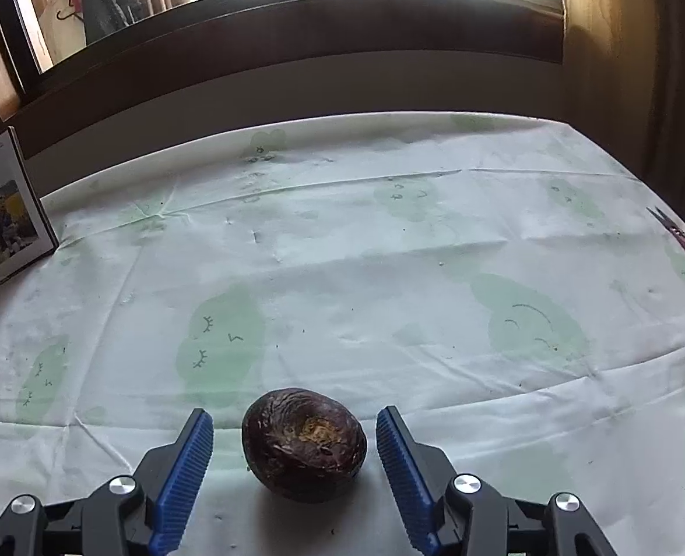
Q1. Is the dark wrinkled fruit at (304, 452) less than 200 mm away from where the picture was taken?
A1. yes

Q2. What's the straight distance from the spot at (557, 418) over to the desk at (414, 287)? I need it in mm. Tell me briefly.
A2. About 95 mm.

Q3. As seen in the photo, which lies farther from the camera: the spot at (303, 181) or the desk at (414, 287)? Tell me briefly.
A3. The spot at (303, 181).

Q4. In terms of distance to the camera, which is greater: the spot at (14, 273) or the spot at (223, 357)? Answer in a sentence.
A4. It would be the spot at (14, 273).

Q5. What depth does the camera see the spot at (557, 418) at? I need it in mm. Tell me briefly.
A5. Around 120 mm.

